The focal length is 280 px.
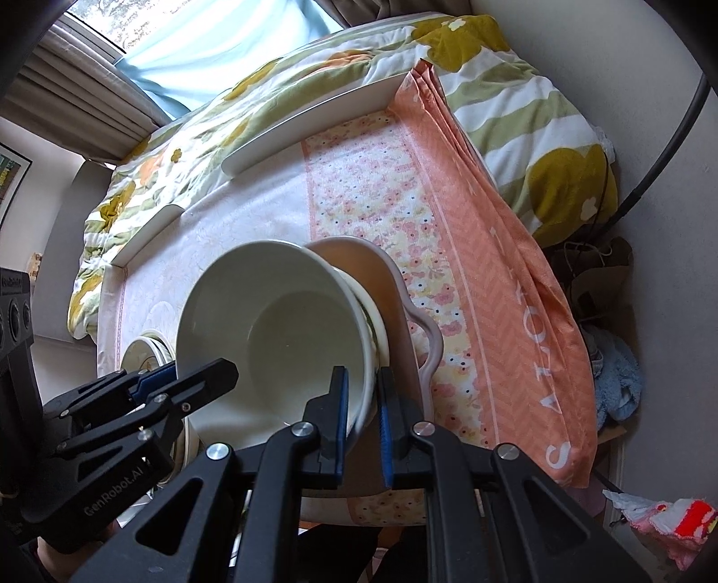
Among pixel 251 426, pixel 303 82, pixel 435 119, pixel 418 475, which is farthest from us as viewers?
pixel 303 82

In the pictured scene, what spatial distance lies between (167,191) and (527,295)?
1.09 meters

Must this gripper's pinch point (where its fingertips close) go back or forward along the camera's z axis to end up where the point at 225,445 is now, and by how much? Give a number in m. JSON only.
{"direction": "back", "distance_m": 0.066}

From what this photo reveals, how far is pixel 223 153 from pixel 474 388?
0.71 meters

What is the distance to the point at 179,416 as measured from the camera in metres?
0.09

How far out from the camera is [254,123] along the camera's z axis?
1.685 feet

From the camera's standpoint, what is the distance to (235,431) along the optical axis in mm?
123

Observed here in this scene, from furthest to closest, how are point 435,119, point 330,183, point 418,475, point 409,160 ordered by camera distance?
point 330,183 > point 409,160 > point 435,119 > point 418,475

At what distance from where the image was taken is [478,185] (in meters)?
0.15

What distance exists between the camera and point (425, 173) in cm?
21.1

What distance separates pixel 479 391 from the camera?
6.30 inches

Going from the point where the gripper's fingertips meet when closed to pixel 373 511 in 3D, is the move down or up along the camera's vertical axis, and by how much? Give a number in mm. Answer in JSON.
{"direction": "down", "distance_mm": 115}

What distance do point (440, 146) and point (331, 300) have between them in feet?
0.54

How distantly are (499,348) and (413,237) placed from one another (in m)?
0.10

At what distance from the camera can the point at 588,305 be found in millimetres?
525

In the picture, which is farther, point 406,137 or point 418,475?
point 406,137

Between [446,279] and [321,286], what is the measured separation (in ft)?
0.31

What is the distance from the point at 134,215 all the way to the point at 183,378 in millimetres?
1163

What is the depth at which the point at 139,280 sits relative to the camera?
0.36m

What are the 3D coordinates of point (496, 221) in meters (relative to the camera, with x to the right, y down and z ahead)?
(0.083, -0.051, 0.148)

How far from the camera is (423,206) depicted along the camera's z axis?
0.20 metres

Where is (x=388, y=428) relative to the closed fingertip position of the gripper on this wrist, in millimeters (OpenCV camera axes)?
(7, -1, -56)

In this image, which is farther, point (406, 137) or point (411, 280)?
point (406, 137)

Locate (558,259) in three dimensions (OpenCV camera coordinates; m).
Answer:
(0.456, -0.105, 0.508)

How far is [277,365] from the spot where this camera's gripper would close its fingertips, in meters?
0.05

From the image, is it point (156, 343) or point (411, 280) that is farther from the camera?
point (156, 343)

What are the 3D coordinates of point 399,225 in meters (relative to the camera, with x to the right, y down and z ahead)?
(0.030, -0.062, 0.208)
